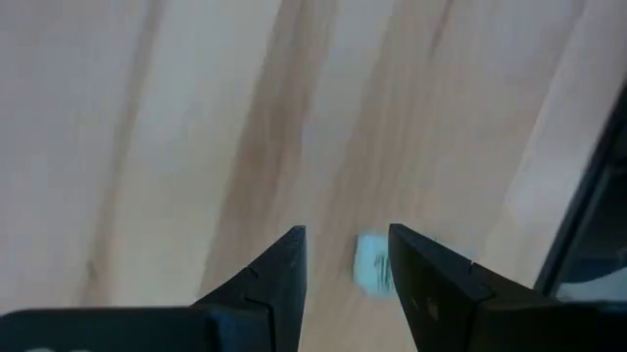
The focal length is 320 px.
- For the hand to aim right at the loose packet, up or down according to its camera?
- down
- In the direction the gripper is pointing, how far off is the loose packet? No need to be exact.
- 38mm
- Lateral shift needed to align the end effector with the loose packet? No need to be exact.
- 17mm to the right
